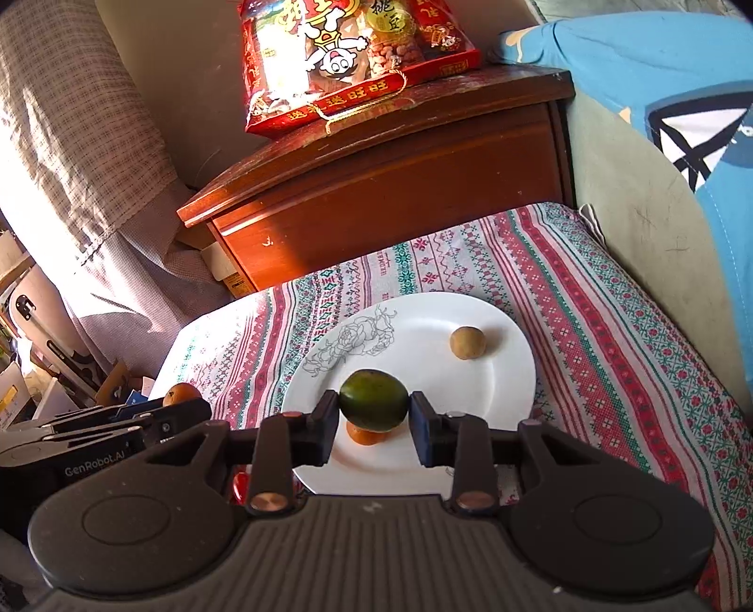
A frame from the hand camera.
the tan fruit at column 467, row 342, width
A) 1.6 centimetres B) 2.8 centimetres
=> B
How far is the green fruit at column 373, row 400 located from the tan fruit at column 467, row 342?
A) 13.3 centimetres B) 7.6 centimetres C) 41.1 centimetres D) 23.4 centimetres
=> A
